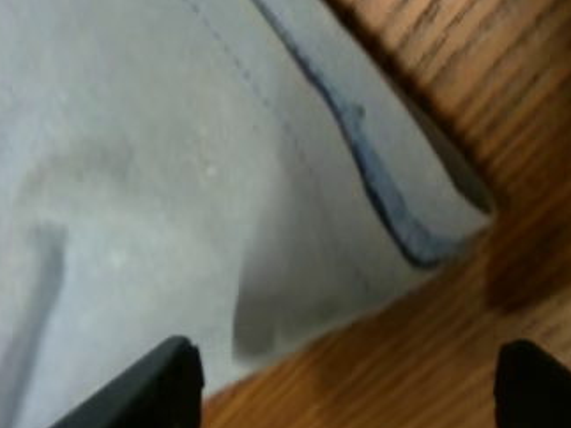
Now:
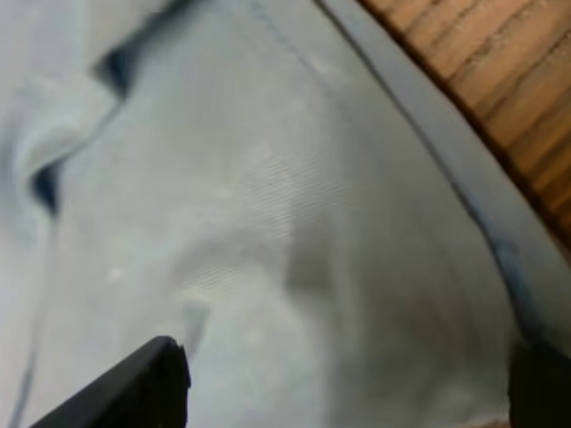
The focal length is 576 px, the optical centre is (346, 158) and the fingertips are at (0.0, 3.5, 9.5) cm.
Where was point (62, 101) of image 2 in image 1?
out of view
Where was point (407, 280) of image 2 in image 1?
[258, 167]
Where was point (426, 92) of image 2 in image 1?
out of view
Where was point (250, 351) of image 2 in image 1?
[116, 274]
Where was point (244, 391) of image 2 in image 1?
[115, 322]
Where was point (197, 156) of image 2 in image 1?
[25, 53]
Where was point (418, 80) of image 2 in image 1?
out of view
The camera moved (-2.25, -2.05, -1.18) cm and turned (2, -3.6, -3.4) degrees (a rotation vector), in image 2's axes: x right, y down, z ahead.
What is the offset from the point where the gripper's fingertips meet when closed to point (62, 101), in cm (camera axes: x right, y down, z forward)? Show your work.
In image 1: out of view, so can't triangulate
Depth ≈ 14.2 cm
Right of the camera = (x - centre x) × depth / focal length = (62 - 346) × 14.2 / 576 = -7.0 cm
Down from the camera = (y - centre y) × depth / focal length = (101 - 158) × 14.2 / 576 = -1.4 cm
From the fingertips = (right, down, depth) - fingertips = (-7.0, -1.4, 14.2) - (0.0, 3.5, 9.5) = (-7.0, -4.9, 4.7) cm
Would the fingertips close on that exact spot? no
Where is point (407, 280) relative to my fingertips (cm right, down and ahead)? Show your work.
In image 1: (258, 167)
Lens distortion: small
With the camera's turn undone = (258, 167) rotated by (-2, 3.6, 3.4) degrees = (294, 183)
Disparity in x = 294 - 407 = -113 px
Pixels from centre = 294 - 346 = -52 px
Depth = (focal length × move right - pixels from centre × move ahead) / disparity = (576 × (-2.25) - (-52) × (-1.18)) / (-113) = (-1296 - 61.36) / (-113) = -1357.36 / (-113) = 12.0 cm
Right of the camera = (x - centre x) × depth / focal length = (407 - 346) × 12.0 / 576 = 1.3 cm
Down from the camera = (y - centre y) × depth / focal length = (280 - 158) × 12.0 / 576 = 2.5 cm
From the fingertips = (right, down, depth) - fingertips = (1.3, 2.5, 12.0) - (0.0, 3.5, 9.5) = (1.3, -1.0, 2.5) cm
Would the fingertips close on that exact spot? no
